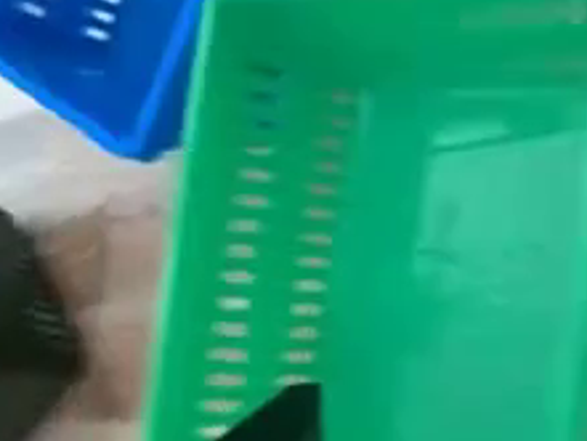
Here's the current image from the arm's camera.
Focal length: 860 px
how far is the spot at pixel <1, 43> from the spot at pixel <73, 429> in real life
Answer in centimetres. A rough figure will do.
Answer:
16 cm or so.
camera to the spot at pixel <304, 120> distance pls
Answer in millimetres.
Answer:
Its depth is about 251 mm.
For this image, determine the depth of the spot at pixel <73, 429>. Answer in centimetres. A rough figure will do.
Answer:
37 cm or so.
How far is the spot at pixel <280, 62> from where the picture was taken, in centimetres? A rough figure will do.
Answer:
Roughly 24 cm.
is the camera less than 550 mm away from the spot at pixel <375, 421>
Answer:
yes
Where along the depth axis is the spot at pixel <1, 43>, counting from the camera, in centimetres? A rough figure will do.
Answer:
Around 32 cm.
